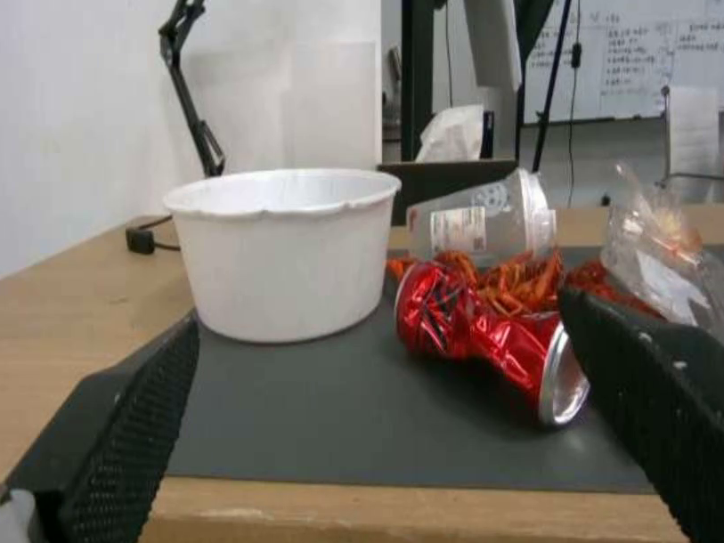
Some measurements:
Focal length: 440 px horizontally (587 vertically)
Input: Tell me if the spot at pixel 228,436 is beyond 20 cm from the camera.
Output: Yep.
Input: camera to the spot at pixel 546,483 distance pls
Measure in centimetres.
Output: 22.7 cm.
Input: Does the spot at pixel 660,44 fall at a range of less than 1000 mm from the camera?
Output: Nope.
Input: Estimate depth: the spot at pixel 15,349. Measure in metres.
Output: 0.369 m.
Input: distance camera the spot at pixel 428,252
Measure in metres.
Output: 0.487 m.
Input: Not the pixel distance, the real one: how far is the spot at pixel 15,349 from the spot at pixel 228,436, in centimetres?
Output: 25.3 cm.
